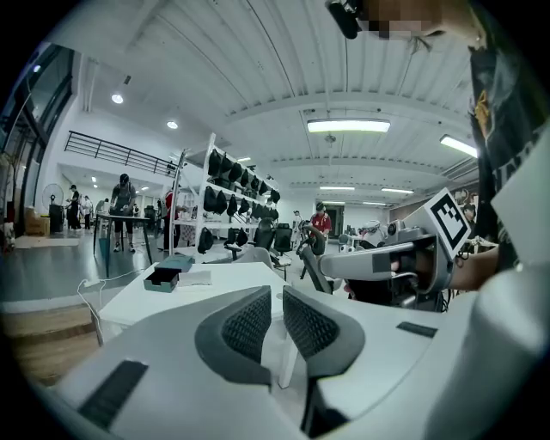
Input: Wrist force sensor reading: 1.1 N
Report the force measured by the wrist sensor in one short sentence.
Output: The wrist sensor measures a force of 1.1 N.
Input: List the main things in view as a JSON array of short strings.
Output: ["gripper jaws", "white table", "open box", "storage rack", "black-and-white square marker", "ceiling lights", "people", "chairs", "fan", "railing"]
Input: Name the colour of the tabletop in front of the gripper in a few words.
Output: White.
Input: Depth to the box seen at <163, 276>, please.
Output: roughly 0.50m
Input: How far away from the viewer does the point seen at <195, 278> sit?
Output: roughly 0.57m
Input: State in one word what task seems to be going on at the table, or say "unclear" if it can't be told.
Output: Unclear
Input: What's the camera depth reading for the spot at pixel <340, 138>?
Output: roughly 2.24m
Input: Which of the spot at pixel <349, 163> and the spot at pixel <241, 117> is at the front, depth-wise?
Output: the spot at pixel <241, 117>
